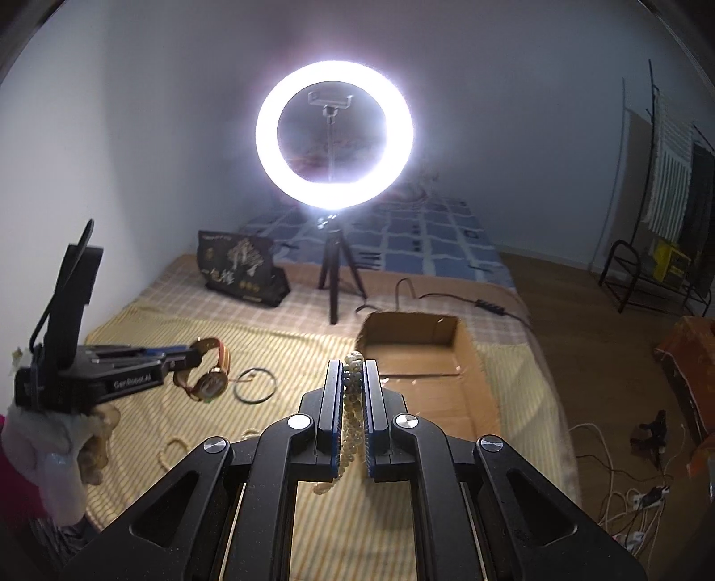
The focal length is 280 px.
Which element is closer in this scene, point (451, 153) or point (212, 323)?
point (212, 323)

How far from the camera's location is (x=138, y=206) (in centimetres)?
54.0

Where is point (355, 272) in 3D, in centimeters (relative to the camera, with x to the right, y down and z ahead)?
(0.9, -5.1, 57.6)

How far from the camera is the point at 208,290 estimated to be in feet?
2.012

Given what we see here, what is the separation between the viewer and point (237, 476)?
0.061 m

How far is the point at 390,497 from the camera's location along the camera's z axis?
258mm

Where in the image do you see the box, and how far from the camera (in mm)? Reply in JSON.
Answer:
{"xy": [415, 352], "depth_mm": 454}

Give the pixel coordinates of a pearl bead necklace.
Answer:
(351,429)

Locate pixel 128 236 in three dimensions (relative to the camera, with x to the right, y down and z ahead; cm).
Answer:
(-58.1, -15.7, 52.9)

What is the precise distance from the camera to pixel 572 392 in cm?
72.2

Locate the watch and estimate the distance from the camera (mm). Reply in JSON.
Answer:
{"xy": [209, 384], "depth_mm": 195}

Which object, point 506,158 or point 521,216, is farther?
point 521,216

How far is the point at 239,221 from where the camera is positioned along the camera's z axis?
3.465 ft

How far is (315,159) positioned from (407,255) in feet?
1.571

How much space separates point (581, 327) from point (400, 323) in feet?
3.960

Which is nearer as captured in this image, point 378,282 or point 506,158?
point 378,282

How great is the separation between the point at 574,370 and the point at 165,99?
1691 millimetres

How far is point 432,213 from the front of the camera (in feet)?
3.982

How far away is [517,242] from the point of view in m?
1.602

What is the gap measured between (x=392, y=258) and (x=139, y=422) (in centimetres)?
74.8
